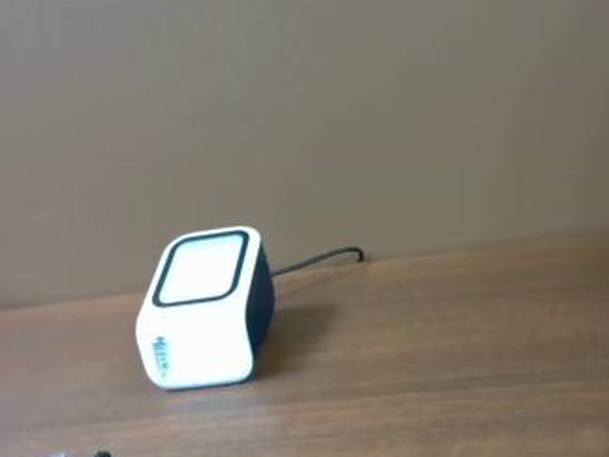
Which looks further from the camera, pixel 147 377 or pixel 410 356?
pixel 147 377

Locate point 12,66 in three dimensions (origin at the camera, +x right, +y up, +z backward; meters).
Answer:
(-0.272, 0.152, -0.647)

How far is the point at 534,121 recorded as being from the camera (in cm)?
55.2

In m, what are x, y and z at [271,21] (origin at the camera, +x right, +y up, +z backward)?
(-0.026, 0.185, -0.574)

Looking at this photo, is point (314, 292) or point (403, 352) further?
point (314, 292)

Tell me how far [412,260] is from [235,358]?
22.6cm

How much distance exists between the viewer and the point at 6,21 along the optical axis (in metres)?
0.630

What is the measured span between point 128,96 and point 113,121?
0.031 meters

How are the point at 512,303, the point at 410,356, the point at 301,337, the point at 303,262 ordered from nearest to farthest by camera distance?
the point at 410,356, the point at 512,303, the point at 301,337, the point at 303,262

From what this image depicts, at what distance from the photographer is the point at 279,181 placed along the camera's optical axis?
635 mm

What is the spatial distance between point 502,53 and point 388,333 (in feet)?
0.890

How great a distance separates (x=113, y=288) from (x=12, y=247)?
116 mm

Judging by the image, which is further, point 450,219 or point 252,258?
point 450,219

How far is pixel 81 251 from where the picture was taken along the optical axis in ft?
2.356

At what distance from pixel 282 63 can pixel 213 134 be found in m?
0.102

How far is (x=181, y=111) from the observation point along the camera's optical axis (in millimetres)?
628

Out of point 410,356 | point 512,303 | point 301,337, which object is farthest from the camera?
point 301,337

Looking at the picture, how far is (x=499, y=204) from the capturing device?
1.939ft

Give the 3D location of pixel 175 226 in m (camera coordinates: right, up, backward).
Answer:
(-0.131, 0.001, -0.680)

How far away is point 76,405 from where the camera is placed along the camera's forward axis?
1.703 ft

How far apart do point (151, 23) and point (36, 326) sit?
33.9cm

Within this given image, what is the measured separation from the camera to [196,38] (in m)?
0.596

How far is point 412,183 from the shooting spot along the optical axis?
604mm
